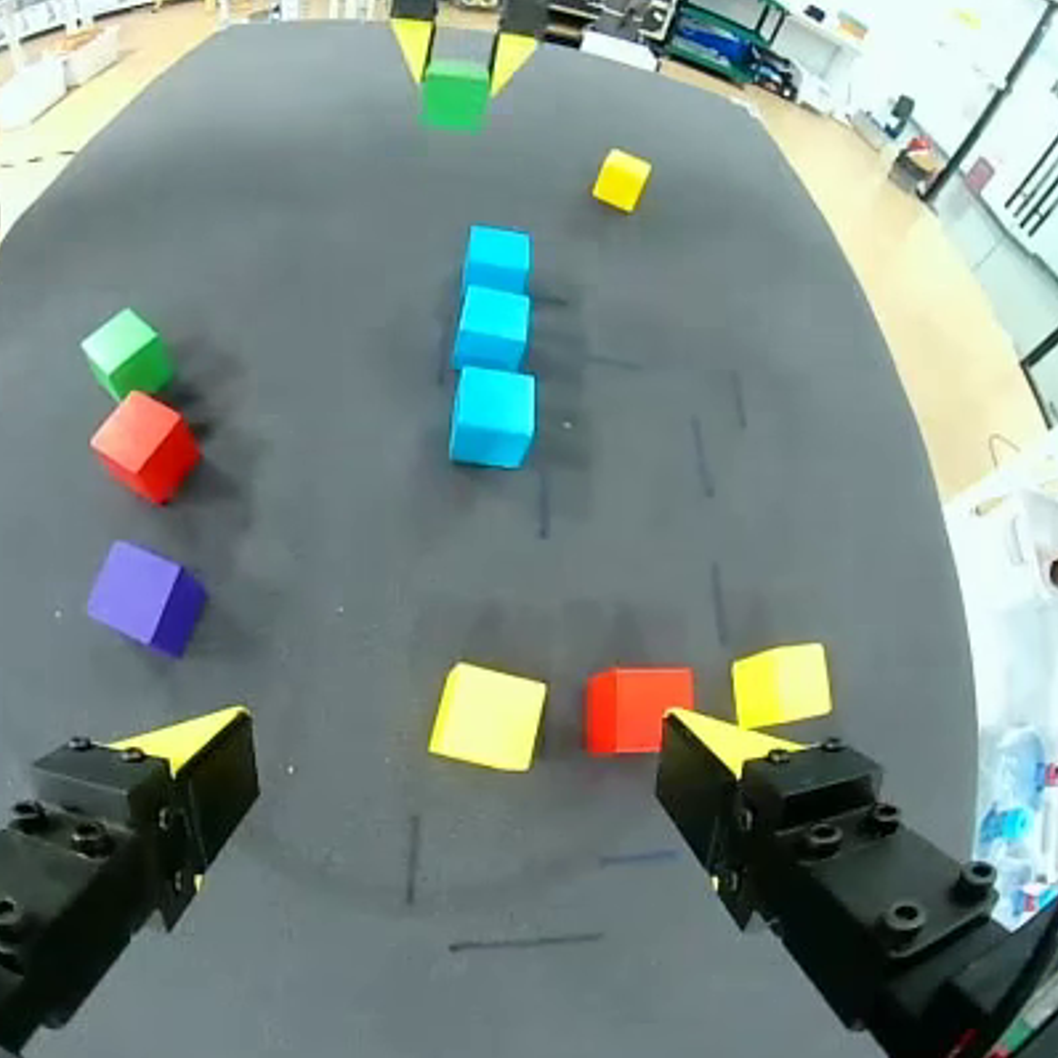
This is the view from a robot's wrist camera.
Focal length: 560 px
**How wide is the yellow cube at (493, 711), for grasping purposes?
a) 0.8 inches b) 3.2 inches c) 1.3 inches d) 2.0 inches**
c

**Measure the straight-line distance from the purple cube at (150, 599) to the green cube at (126, 352).
a) 4.5 inches b) 7.7 inches c) 23.0 inches d) 13.3 inches**
a

